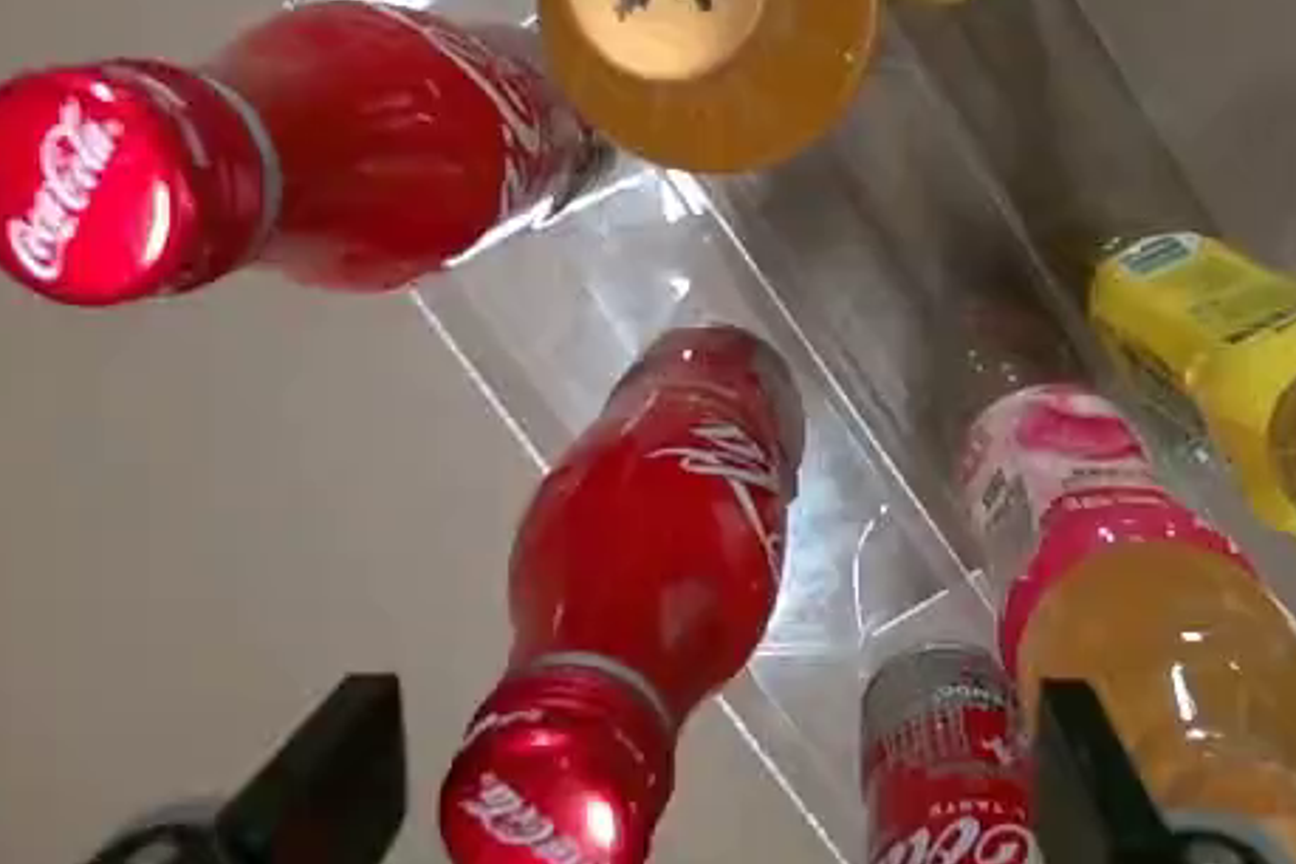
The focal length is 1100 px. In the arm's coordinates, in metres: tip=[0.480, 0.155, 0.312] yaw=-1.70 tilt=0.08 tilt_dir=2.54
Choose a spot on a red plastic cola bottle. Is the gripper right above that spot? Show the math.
Red plastic cola bottle: pixel (642, 566)
Where the gripper would land: (745, 603)
Gap right in the picture ≈ -0.016 m
Gap up in the picture ≈ 0.010 m
Picture right, in the arm's axes = (cos(yaw), sin(yaw)) = (cos(-1.70), sin(-1.70)) = (-0.129, -0.992)
Picture up, in the arm's axes = (-sin(yaw), cos(yaw)) = (0.992, -0.129)
Move = gap right · picture right + gap up · picture up = -0.016 · (-0.129, -0.992) + 0.010 · (0.992, -0.129) = (0.012, 0.015) m
Target = tip + move = (0.480, 0.155) + (0.012, 0.015) = (0.492, 0.170) m
Distance to move = √(0.012² + 0.015²) = 0.019 m
Lined up (within 0.02 m)? 0.019 < 0.02, so yes
